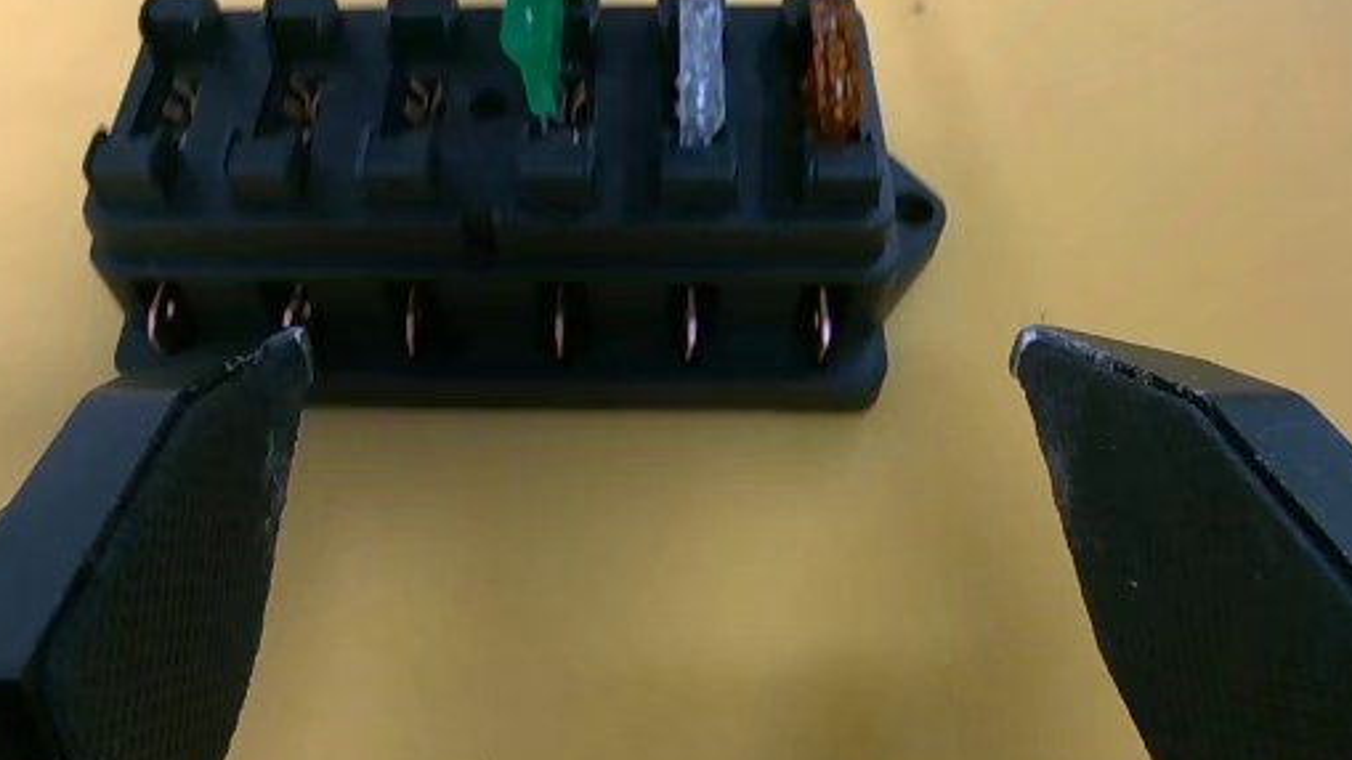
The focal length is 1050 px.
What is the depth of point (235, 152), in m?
0.116
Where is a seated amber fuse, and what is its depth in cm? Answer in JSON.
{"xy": [832, 81], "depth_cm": 11.5}
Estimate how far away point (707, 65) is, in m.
0.117
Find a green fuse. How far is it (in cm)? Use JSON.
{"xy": [529, 30], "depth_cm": 10.2}
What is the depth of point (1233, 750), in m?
0.067
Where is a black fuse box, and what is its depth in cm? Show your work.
Location: (317, 163)
Edges: (88, 199), (936, 199)
Size in the image = 936 - 88 = 848 px
Physical size ≈ 10.3 cm
Distance from the camera = focal length * physical size / size in the image = 1050 * 10.3 / 848 = 12.8 cm
